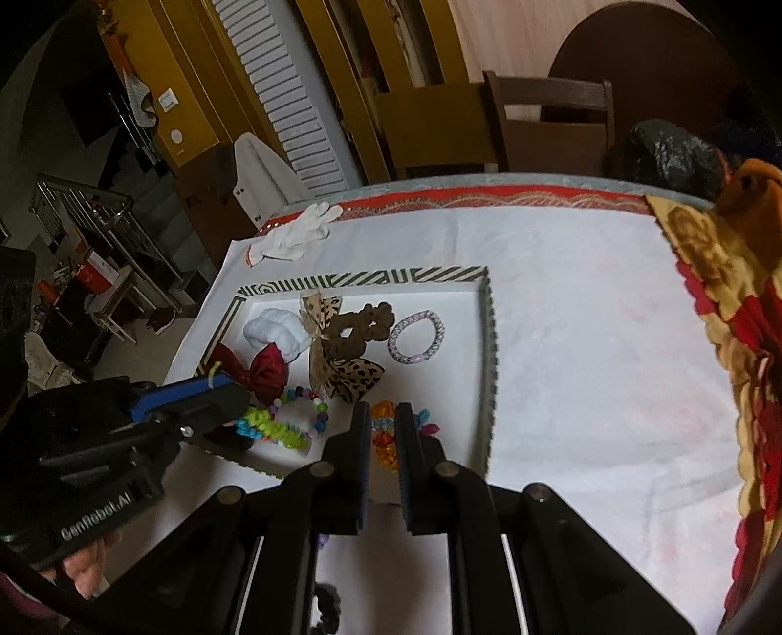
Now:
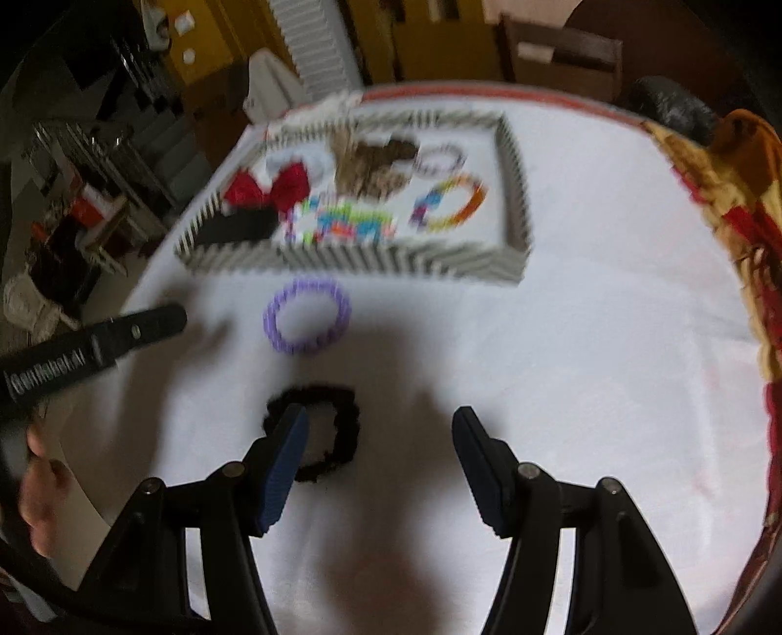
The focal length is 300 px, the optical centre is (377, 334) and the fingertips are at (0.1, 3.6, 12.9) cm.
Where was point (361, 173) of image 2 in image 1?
[334, 366]
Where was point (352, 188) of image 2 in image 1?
[325, 387]
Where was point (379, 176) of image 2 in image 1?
[351, 371]
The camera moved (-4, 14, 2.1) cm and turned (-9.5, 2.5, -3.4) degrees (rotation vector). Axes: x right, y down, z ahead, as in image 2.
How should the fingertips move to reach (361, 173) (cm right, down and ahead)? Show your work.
Match in image 1: (334, 366)
Lens distortion: too large to triangulate
Estimated depth ≈ 24.3 cm
Right of the camera ≈ -1.4 cm
Down from the camera ≈ -14.6 cm
From the fingertips = (right, down, depth) - fingertips = (-1.4, -14.6, 24.3) - (0.1, 3.6, 12.9) = (-1.5, -18.2, 11.4) cm
If I closed now, would that point be between the fingertips? no
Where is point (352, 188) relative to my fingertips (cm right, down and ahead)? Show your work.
Match in image 1: (325, 387)
Lens distortion: too large to triangulate
Estimated depth ≈ 25.4 cm
Right of the camera ≈ -2.3 cm
Down from the camera ≈ -13.5 cm
From the fingertips = (right, down, depth) - fingertips = (-2.3, -13.5, 25.4) - (0.1, 3.6, 12.9) = (-2.4, -17.1, 12.5) cm
If I closed now, would that point be between the fingertips? no
